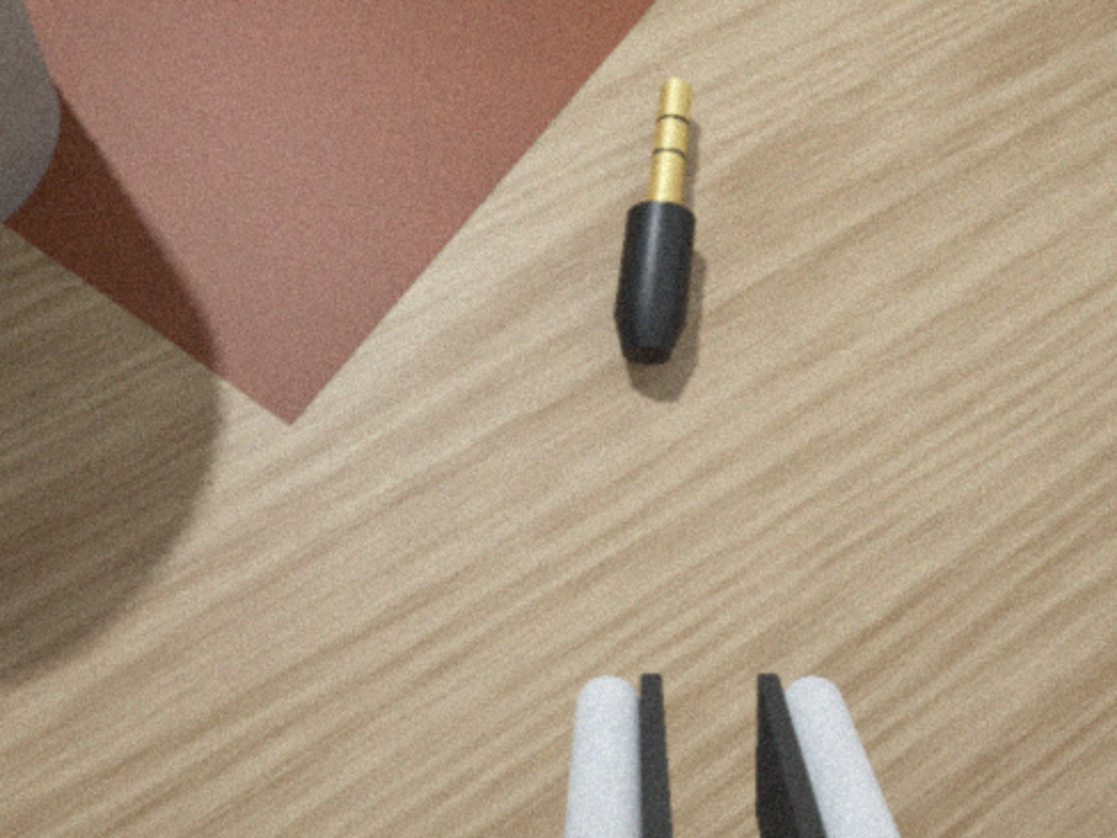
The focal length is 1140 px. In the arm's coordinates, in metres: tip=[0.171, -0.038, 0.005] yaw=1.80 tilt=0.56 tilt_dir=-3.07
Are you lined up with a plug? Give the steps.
Plug: pixel (658, 243)
Where the gripper would land: (634, 777)
Offset right in the picture ≈ 0.003 m
Offset up in the picture ≈ 0.088 m
Picture right, in the arm's axes = (cos(yaw), sin(yaw)) = (cos(1.80), sin(1.80)) = (-0.227, 0.974)
Picture up, in the arm's axes = (-sin(yaw), cos(yaw)) = (-0.974, -0.227)
Move = offset right × picture right + offset up × picture up = 0.003 × (-0.227, 0.974) + 0.088 × (-0.974, -0.227) = (-0.086, -0.017) m
Goal = tip + move = (0.171, -0.038) + (-0.086, -0.017) = (0.085, -0.055) m
Distance to move = √((-0.086)² + (-0.017)²) = 0.088 m
Lined up (within 0.02 m)? 0.088 ≥ 0.02, so no
